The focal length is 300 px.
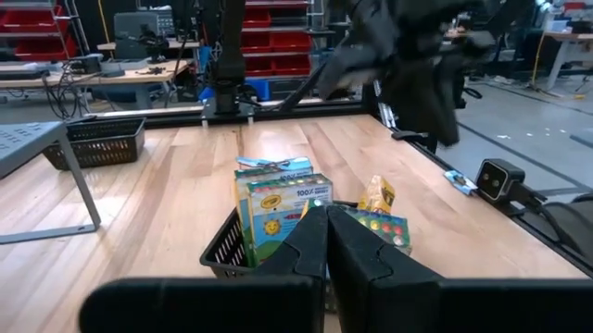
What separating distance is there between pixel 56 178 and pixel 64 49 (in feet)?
12.95

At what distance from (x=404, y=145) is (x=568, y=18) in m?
5.18

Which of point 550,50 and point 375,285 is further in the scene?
point 550,50

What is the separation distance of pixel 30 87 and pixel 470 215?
7.319 ft

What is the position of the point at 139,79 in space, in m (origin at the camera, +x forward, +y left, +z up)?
(1.782, 0.953, 0.541)

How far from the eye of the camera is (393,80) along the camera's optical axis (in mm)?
271

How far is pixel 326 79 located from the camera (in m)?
0.25

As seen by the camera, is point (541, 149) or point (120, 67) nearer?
point (120, 67)

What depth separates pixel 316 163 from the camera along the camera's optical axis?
528 mm

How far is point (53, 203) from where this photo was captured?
0.42 m

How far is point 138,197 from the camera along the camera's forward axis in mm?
435

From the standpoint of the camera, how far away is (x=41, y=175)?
1.659ft

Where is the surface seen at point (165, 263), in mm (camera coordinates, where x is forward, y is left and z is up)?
(317, 142, -100)

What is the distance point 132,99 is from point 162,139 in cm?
180.6

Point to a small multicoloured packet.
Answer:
[382, 225]

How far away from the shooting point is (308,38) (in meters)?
3.70

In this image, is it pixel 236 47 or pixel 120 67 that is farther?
pixel 120 67

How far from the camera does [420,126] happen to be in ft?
0.93
